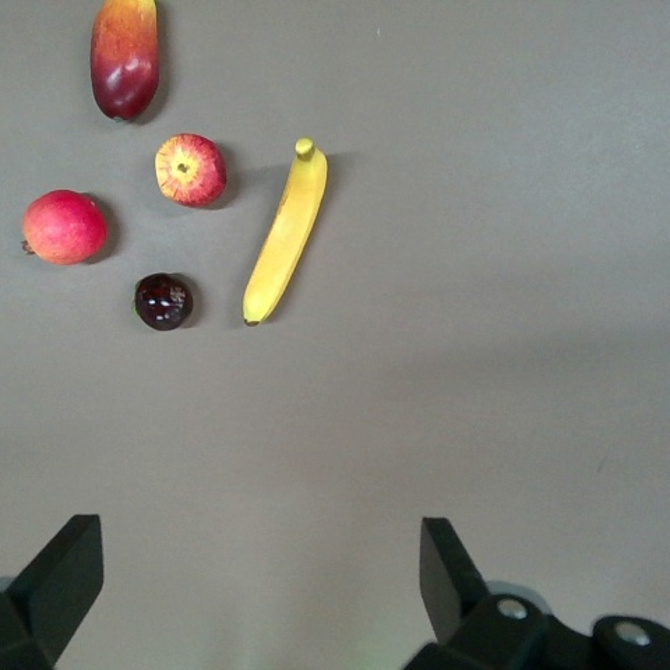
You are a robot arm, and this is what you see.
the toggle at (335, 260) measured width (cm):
Not in the image.
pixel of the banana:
(288, 231)
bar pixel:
Not visible.
